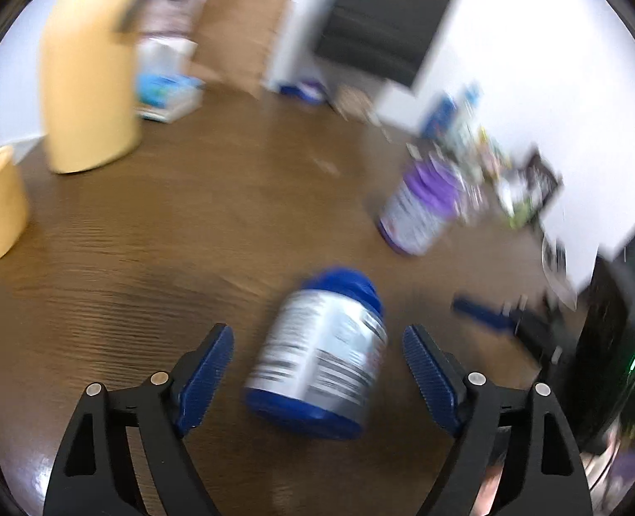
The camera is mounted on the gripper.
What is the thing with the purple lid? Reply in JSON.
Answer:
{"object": "plastic bottle with a pale label"}
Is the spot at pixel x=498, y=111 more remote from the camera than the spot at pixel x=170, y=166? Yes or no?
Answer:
Yes
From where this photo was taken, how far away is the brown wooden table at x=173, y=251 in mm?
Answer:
The depth is 178 millimetres.
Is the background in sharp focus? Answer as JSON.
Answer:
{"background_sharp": false}
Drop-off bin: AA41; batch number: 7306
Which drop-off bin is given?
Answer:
AA41
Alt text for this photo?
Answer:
A blue-capped bottle lies on a brown wooden table between two black gripper fingers with blue pads.
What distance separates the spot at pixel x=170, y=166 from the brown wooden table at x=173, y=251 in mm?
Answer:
The distance is about 123 millimetres.
